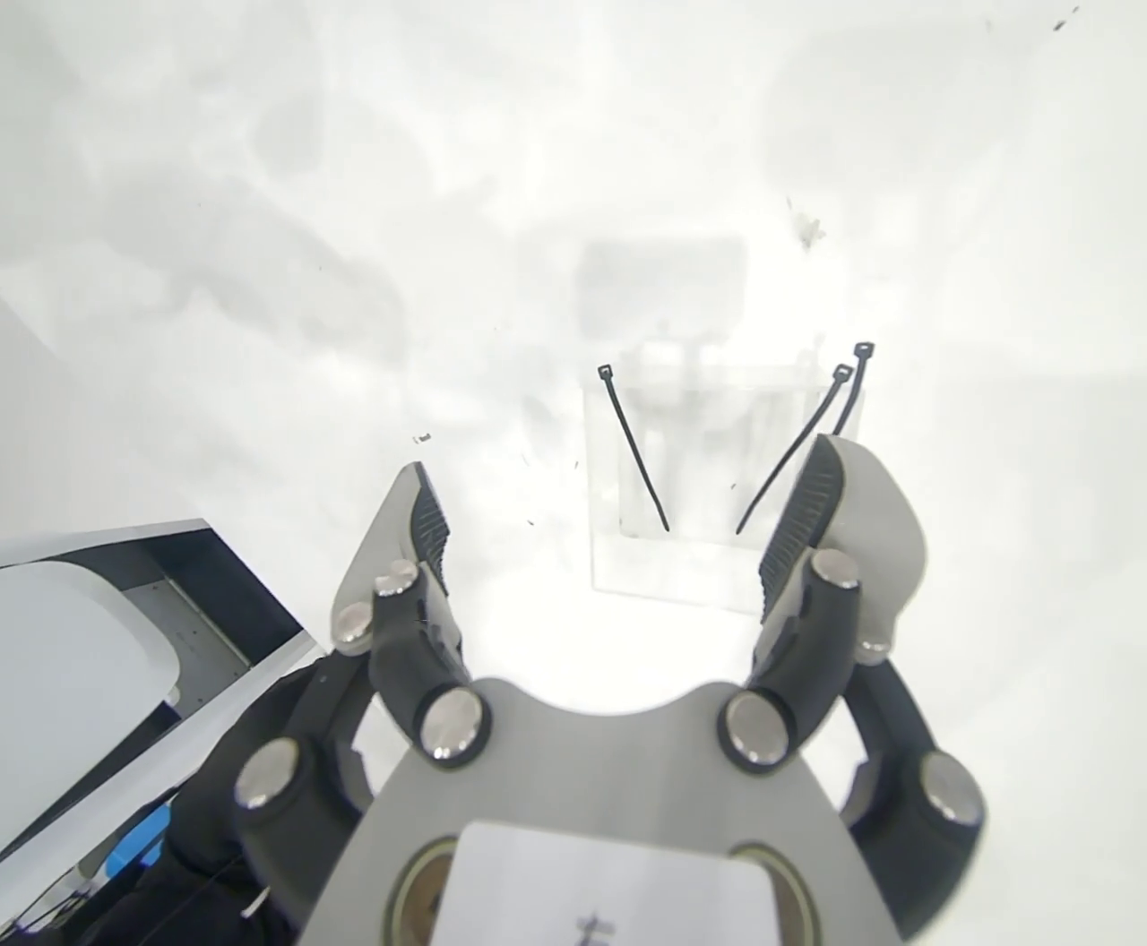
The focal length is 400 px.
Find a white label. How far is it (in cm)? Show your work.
Pixel: (595, 896)
Edge pixels: (446, 884), (773, 884)
Apparent size = 773 - 446 = 327 px
Actual size ≈ 3.8 cm
Distance = focal length · actual size / apparent size = 400 · 3.8 / 327 = 4.6 cm
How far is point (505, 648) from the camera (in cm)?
25.5
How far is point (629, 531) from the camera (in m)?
0.207
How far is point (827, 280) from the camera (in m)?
0.152
